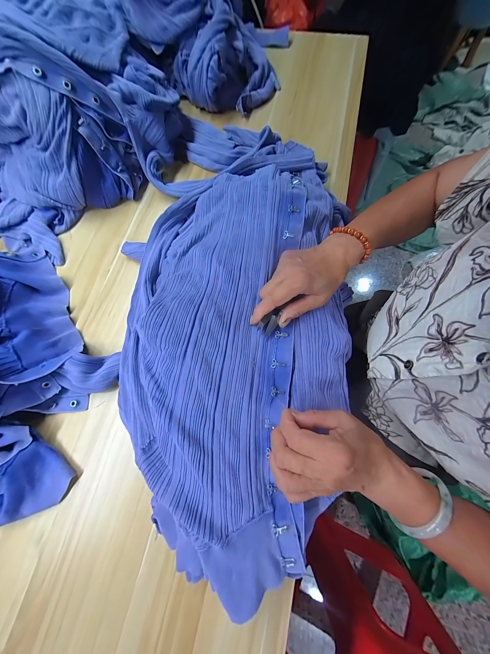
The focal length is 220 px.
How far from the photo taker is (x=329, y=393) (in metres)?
0.29

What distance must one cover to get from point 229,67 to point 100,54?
25.3cm

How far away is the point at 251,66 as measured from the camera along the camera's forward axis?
0.50 meters

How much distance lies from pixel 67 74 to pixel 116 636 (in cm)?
76.8

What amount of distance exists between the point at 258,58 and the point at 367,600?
1.33m

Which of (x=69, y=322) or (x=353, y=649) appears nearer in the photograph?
(x=69, y=322)

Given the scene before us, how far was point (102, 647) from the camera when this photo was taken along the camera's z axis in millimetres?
264

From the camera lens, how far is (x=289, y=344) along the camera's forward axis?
0.29 metres

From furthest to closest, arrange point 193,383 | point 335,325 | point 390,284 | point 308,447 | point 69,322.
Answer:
point 390,284
point 69,322
point 335,325
point 193,383
point 308,447

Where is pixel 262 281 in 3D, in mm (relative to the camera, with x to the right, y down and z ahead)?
(25, -65, 310)

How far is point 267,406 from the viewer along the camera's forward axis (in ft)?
0.91

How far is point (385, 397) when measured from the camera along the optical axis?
32.1cm

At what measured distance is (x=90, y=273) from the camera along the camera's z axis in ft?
1.35

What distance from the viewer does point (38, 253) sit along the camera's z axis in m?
0.41

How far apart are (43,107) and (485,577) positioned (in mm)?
810

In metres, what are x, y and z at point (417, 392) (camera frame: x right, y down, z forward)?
(0.223, 0.085, 0.282)

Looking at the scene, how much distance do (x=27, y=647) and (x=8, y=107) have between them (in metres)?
0.74

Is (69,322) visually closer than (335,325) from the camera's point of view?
No

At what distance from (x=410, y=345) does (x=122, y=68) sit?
64.6cm

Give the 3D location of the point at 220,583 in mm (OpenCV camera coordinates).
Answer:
(-26, 268, 229)

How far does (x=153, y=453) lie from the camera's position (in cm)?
25.9

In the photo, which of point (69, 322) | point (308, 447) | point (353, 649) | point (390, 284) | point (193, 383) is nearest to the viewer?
point (308, 447)
